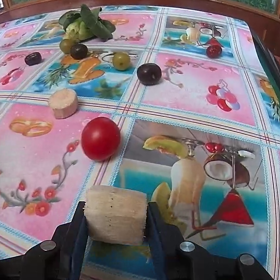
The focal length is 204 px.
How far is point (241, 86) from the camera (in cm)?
21.3
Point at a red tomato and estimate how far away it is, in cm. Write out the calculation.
Pixel: (100, 138)
Endpoints: (84, 153), (117, 124)
Apparent size = √((117 - 84)² + (153 - 124)²) = 44 px
True size ≈ 3.2 cm
Depth = focal length · true size / apparent size = 204 · 3.2 / 44 = 14.8 cm
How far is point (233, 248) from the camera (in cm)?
10.9
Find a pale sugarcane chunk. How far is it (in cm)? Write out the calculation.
Pixel: (115, 215)
Endpoints: (84, 212), (146, 218)
Apparent size = √((146 - 84)² + (218 - 212)²) = 62 px
True size ≈ 3.3 cm
Depth = focal length · true size / apparent size = 204 · 3.3 / 62 = 10.9 cm
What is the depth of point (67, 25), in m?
0.292
